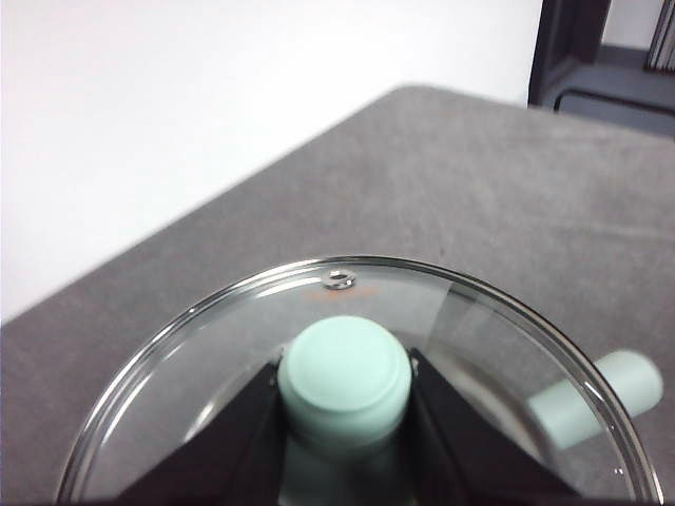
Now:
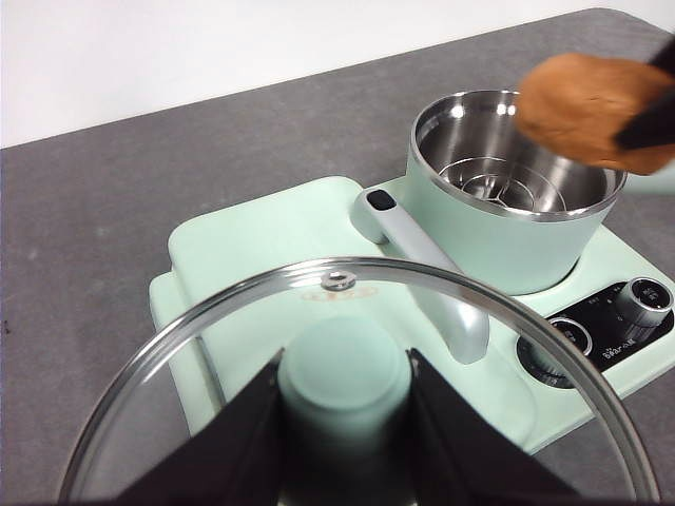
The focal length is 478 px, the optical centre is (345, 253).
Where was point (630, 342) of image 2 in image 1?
out of view
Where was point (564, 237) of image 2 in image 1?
out of view
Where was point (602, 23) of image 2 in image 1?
[411, 104]
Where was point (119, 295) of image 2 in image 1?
out of view
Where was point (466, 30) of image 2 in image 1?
[266, 156]
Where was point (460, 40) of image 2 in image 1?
[263, 170]
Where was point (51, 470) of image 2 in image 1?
out of view
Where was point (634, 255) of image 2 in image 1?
out of view
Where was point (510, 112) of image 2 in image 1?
hidden
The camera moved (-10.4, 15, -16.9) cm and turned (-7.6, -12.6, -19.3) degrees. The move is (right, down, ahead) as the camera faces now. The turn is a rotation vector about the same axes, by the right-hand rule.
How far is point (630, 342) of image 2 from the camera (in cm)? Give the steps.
Match in image 1: out of view, so can't triangulate
Depth ≈ 34.3 cm
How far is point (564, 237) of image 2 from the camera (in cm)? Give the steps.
Match in image 1: out of view, so can't triangulate
Depth ≈ 32.7 cm
